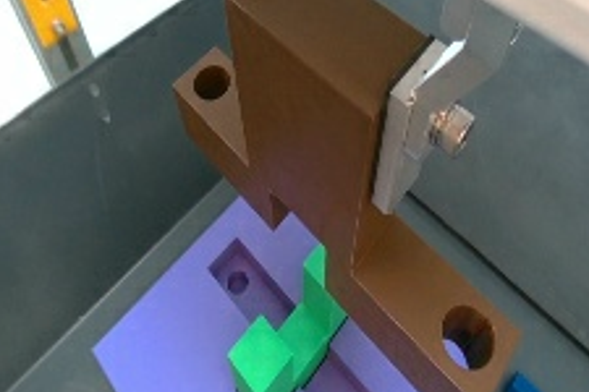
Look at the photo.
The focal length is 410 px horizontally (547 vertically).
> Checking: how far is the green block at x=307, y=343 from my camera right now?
Its depth is about 30.9 cm.
